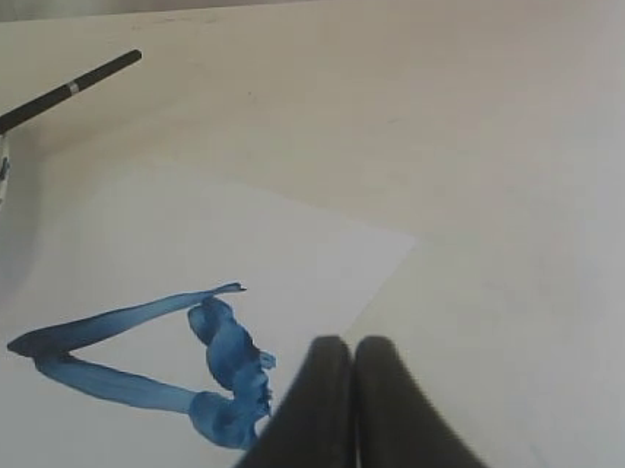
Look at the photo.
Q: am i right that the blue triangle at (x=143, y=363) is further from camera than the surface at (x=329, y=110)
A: no
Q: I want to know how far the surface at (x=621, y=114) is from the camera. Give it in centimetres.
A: 47.8 cm
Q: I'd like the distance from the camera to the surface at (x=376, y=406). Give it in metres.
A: 0.094 m
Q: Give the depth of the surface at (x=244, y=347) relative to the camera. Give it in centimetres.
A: 34.6 cm
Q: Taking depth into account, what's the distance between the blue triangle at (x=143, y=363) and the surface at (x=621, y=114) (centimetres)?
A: 34.7 cm
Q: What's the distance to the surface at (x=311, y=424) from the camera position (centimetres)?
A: 8.9 cm
